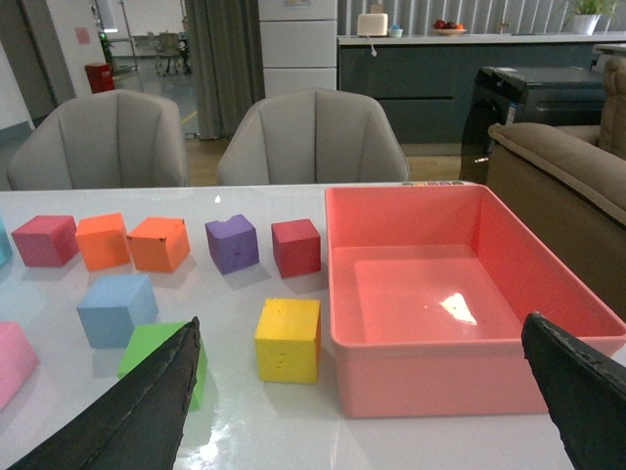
1. How far away from the viewer does the yellow cube seen at [289, 338] sit in cm? No need to be exact.
38 centimetres
2. Find which of the surface at [410, 305] and the surface at [259, 148] lies farther from the camera.
the surface at [259, 148]
3. Which is further off, the surface at [330, 381] or the surface at [290, 123]?
the surface at [290, 123]
4. How far is the surface at [410, 305] away from the yellow cube seen at [289, 338] in cm? No need to be exact.
20 centimetres
5. how far away is the surface at [228, 375] from the camera in this shot
[cm] No need to be exact.
42 centimetres
6. Camera-to-surface at [307, 450] range in cm? No need to be exact.
35 centimetres
7. Compute the depth of the surface at [174, 438] in camera coordinates. [cm] No need to be exact.
9 centimetres
